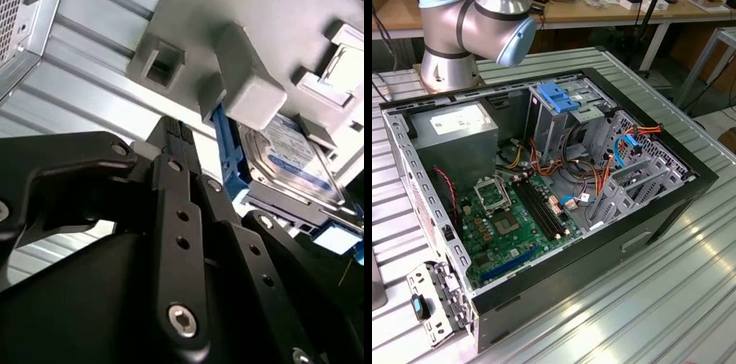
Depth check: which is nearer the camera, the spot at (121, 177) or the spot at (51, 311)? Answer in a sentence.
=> The spot at (121, 177) and the spot at (51, 311) differ in depth, and the closer of them is the spot at (51, 311).
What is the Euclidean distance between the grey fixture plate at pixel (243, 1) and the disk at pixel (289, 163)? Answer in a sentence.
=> Taking depth into account, the grey fixture plate at pixel (243, 1) and the disk at pixel (289, 163) are 14.7 centimetres apart.
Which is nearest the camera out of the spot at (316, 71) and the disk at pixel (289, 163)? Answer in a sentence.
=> Between the spot at (316, 71) and the disk at pixel (289, 163), the one more in the foreground is the disk at pixel (289, 163).
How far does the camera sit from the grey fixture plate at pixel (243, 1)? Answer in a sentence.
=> The depth of the grey fixture plate at pixel (243, 1) is 31.2 centimetres.
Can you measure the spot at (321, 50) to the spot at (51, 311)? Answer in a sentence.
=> The vector from the spot at (321, 50) to the spot at (51, 311) has a length of 34.2 centimetres.
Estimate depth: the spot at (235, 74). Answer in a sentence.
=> The distance between the lens and the spot at (235, 74) is 23.9 centimetres.
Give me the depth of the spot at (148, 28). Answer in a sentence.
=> The distance from the camera to the spot at (148, 28) comes out to 32.3 centimetres.
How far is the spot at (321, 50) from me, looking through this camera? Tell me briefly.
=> The spot at (321, 50) is at a depth of 33.7 centimetres.
